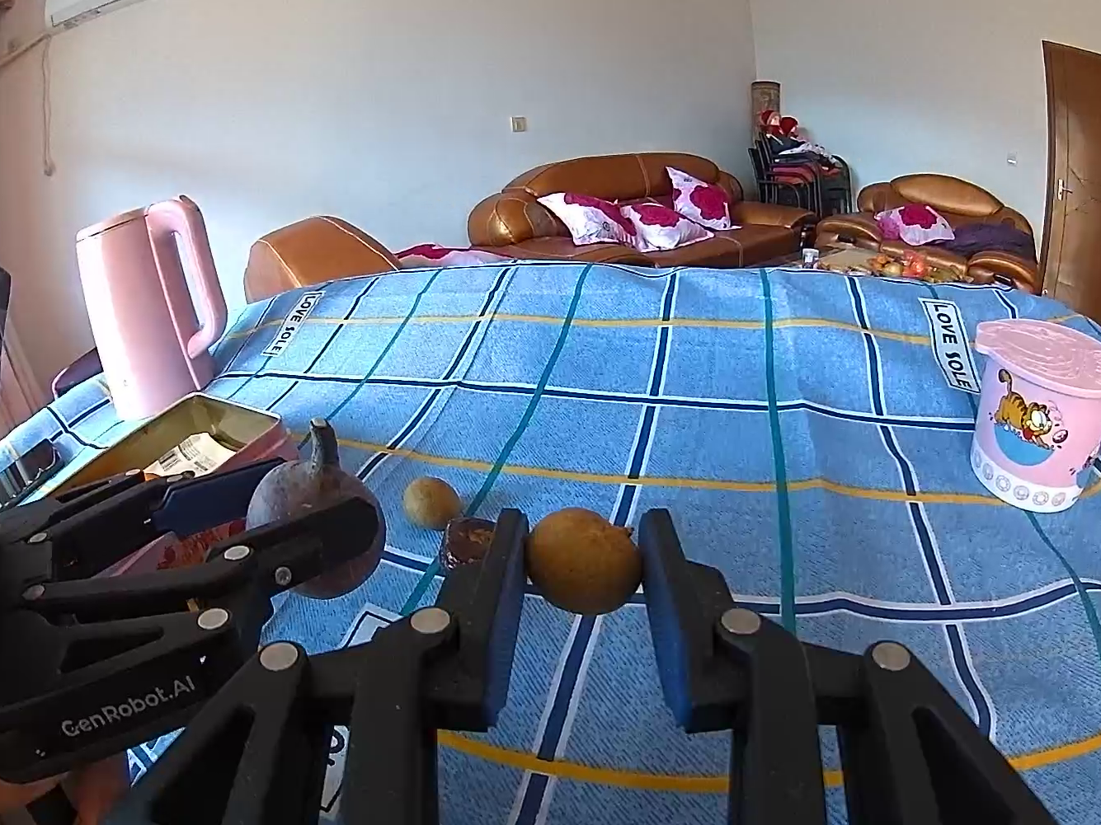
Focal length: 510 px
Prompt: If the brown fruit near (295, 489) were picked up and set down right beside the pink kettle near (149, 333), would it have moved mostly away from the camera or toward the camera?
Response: Away from the camera

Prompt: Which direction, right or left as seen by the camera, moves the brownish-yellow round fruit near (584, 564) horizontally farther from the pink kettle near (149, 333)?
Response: Right

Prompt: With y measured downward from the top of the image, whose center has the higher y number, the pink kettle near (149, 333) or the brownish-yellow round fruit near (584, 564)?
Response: The brownish-yellow round fruit

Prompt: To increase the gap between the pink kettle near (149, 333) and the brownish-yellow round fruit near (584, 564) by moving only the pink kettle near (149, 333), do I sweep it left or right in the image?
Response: Left

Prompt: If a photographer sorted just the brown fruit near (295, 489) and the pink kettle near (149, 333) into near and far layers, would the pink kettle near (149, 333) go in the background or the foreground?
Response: The background

